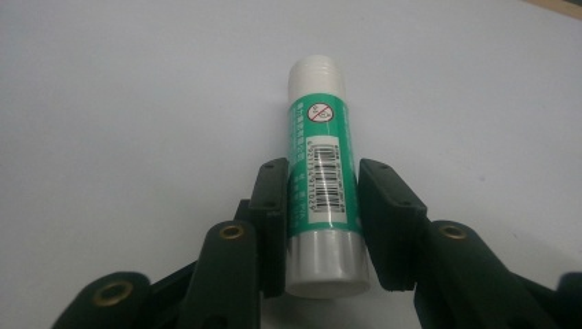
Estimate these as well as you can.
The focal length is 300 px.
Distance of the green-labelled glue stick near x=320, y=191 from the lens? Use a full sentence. The depth of the green-labelled glue stick near x=320, y=191 is 8.1 cm.
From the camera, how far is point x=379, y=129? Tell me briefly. The camera's distance to point x=379, y=129 comes out to 15.0 cm.
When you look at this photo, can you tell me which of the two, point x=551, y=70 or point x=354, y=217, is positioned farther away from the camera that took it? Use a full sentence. Of point x=551, y=70 and point x=354, y=217, the more distant from the viewpoint is point x=551, y=70.
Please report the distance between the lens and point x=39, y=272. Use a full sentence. The estimated depth of point x=39, y=272 from the camera is 9.7 cm.
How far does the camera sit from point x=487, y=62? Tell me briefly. The range from the camera to point x=487, y=62 is 19.5 cm.
